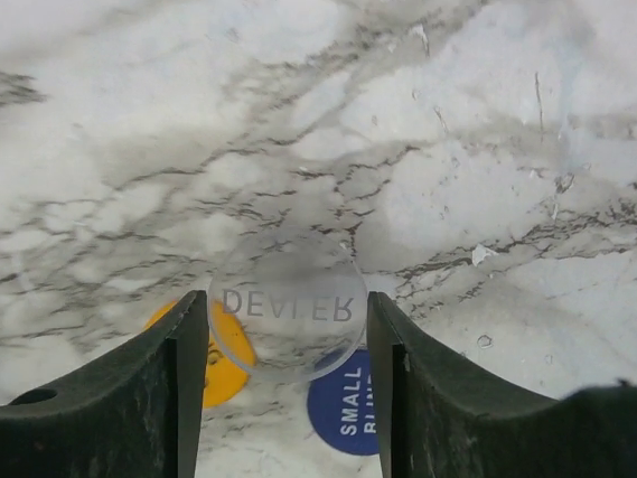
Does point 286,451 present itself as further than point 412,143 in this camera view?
Yes

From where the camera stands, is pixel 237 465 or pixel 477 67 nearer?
pixel 477 67

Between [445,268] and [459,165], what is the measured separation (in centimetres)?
4.2

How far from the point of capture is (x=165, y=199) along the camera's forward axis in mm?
199

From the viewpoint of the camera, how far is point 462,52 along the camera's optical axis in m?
0.188

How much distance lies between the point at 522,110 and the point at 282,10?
0.332 ft

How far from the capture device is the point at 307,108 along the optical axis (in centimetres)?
19.3

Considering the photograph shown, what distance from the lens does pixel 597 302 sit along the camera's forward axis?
202mm

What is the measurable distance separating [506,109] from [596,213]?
0.056 metres

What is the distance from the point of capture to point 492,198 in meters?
0.197

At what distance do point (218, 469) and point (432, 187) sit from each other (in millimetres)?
156

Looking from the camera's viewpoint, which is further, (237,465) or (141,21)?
(237,465)

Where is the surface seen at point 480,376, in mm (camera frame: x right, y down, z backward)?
(28, 24, -84)

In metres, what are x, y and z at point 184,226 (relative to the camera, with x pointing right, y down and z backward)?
(-0.056, -0.005, -0.201)

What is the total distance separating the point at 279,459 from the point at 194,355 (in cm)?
12.3

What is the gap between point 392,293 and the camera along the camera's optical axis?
20.3 cm

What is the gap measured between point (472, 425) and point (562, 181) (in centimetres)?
17.2

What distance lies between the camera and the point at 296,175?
7.74 inches

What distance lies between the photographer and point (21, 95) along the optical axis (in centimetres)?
19.4

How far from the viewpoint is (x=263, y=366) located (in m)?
0.209

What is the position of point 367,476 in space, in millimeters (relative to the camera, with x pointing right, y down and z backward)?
(22, 106, -216)
